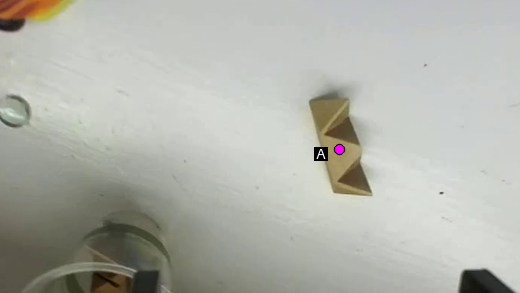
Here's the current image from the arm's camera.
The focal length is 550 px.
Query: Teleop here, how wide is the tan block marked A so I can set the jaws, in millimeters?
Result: 23mm
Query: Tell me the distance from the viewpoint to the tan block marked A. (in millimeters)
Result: 331mm
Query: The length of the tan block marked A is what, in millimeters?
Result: 65mm
